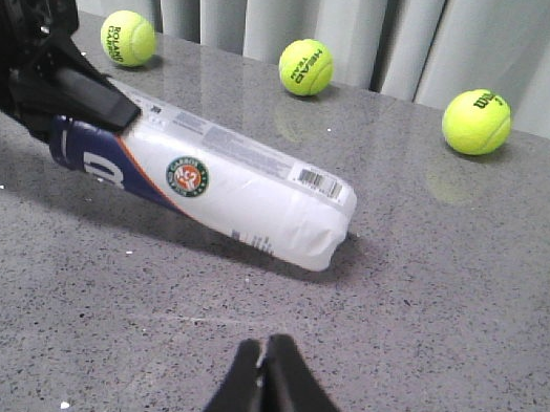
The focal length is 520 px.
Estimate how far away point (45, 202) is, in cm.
43.1
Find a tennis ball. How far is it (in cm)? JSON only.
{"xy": [477, 116], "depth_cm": 52.1}
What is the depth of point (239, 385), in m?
0.091
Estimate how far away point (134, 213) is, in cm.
43.1
